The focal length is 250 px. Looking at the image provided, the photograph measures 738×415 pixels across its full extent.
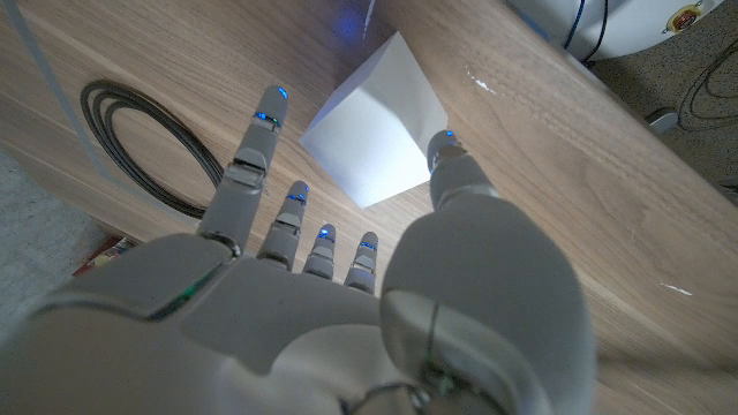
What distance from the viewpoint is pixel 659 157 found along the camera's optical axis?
0.170 metres

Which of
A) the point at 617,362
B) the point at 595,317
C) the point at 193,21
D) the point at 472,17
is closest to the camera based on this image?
the point at 472,17

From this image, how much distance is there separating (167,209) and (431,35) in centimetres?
50.1

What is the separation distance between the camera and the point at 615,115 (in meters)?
0.161

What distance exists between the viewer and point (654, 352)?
317 mm

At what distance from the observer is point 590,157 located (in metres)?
0.182

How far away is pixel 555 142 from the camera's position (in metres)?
0.182

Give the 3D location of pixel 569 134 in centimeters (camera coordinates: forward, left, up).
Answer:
(17.6, -14.1, 5.0)

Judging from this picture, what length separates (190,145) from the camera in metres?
0.287

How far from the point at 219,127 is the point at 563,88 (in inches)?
11.83

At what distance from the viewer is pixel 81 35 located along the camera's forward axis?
9.60 inches

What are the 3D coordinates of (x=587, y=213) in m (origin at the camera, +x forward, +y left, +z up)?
(0.213, -0.187, 0.000)

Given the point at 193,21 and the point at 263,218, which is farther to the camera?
the point at 263,218

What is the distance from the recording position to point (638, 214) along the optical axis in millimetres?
201

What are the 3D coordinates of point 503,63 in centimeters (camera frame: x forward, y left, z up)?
(15.9, -8.7, 8.6)

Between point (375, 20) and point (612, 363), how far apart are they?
509 mm

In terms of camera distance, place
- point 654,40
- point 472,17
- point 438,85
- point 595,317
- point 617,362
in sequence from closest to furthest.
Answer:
1. point 472,17
2. point 438,85
3. point 595,317
4. point 617,362
5. point 654,40

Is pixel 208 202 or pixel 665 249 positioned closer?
pixel 665 249

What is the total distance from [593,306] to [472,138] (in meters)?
0.251

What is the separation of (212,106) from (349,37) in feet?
0.535

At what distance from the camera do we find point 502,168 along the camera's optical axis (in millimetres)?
207

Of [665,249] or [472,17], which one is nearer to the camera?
[472,17]

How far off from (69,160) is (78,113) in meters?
0.178
